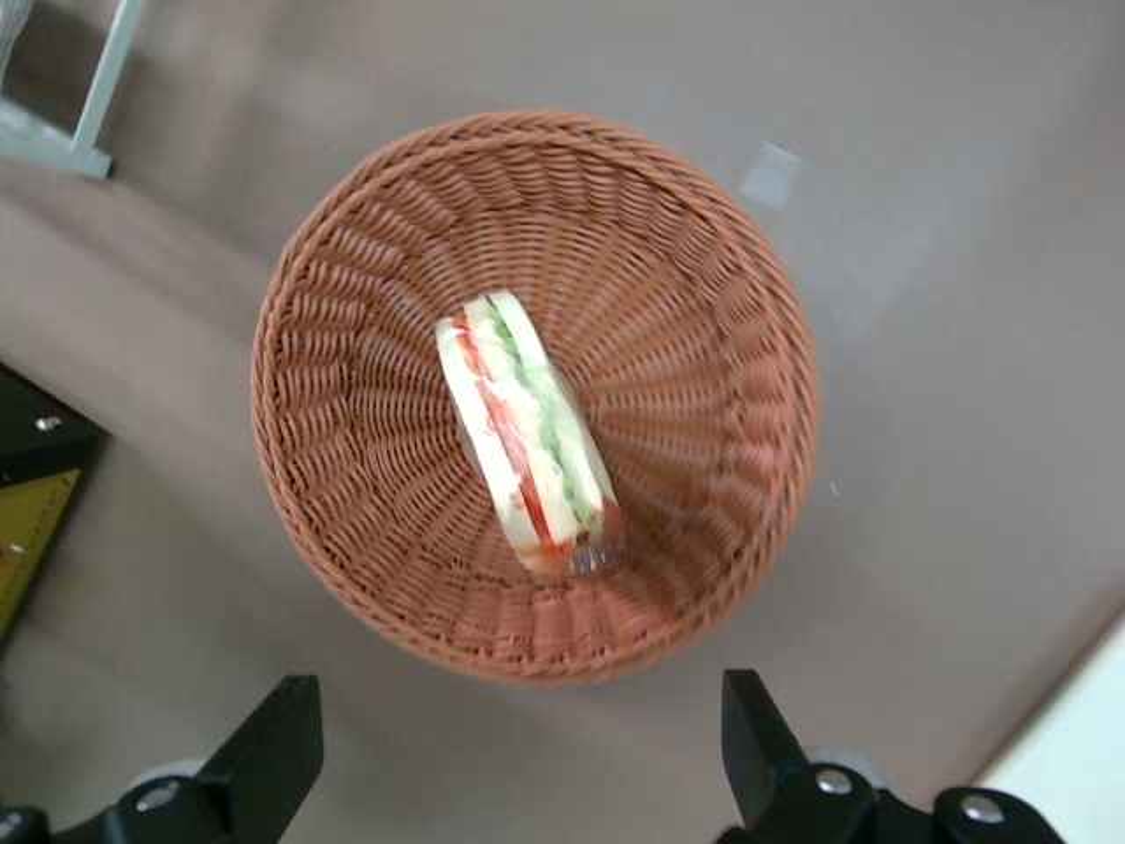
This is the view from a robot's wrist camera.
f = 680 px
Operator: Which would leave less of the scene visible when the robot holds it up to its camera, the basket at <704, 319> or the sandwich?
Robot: the basket
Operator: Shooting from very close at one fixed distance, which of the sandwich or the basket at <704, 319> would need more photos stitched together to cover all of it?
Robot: the basket
